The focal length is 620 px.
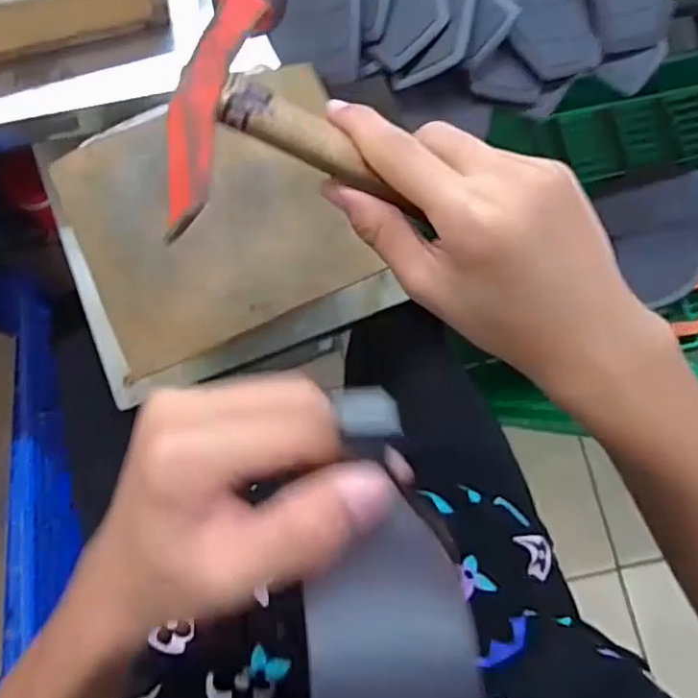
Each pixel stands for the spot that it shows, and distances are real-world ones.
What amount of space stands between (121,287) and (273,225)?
0.102 meters

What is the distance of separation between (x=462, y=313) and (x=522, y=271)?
0.035 meters

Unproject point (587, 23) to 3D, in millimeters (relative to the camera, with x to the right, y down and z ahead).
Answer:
(163, -229, 432)

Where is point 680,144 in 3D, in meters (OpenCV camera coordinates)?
(0.344, -0.225, 0.698)

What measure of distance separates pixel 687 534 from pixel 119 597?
26.0 centimetres

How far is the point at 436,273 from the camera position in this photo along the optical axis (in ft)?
0.874

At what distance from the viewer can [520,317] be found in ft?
0.867

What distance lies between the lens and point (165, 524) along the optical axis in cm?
21.5

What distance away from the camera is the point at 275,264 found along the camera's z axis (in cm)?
38.0

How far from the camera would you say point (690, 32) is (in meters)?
1.035

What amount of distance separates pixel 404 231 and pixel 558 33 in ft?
0.864

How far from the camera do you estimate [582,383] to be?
0.921 ft

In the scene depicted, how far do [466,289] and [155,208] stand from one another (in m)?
0.193

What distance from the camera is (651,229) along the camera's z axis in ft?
2.292

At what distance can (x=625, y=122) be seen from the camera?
67.6 centimetres

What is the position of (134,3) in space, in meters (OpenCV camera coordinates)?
(-0.145, -0.236, 0.372)

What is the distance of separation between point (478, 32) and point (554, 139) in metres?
0.301

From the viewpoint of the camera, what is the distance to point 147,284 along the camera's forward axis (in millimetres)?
358
